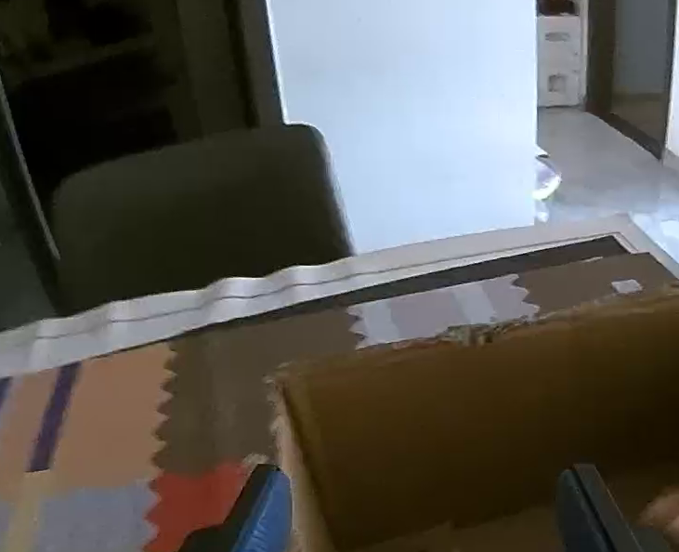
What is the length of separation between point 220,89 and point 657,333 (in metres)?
1.33

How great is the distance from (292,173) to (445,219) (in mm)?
828

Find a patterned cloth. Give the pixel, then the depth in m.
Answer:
[41,488], 0.382 m

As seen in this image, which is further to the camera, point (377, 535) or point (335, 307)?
point (335, 307)

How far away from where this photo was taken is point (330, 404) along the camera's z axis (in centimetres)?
23.3

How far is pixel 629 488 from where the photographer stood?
0.948 ft

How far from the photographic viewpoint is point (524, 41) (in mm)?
1203

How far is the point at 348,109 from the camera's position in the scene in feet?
4.14

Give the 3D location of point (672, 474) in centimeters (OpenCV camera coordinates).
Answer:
(20.1, 12.0, 29.1)

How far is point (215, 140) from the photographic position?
682mm

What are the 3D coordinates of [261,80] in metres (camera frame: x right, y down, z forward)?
(-0.180, -0.431, 1.207)

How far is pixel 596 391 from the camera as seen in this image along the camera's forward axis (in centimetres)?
25.1

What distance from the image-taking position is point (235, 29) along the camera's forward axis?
1.20m

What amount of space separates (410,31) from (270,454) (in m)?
1.05

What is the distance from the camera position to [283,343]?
0.49 m

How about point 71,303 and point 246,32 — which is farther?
point 246,32

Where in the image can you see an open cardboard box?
(523, 385)

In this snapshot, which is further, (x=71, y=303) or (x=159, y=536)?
(x=71, y=303)

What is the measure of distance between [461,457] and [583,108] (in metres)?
3.53
